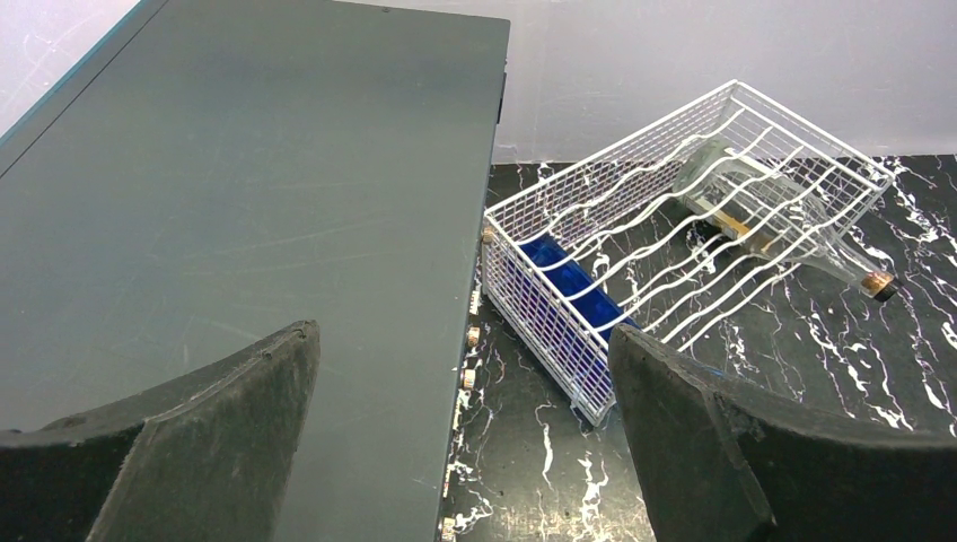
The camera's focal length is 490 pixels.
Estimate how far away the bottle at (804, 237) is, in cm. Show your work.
Actual span ≈ 25.1 cm
Edge pixels: (689, 158), (889, 297)
Span in pixels = √((889 - 689)² + (297 - 158)²) = 244 px
Distance from the camera = focal length × actual span / span in pixels = 490 × 25.1 / 244 = 50.4 cm
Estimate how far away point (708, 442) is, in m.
0.090
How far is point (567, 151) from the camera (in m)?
0.701
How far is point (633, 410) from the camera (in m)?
0.129
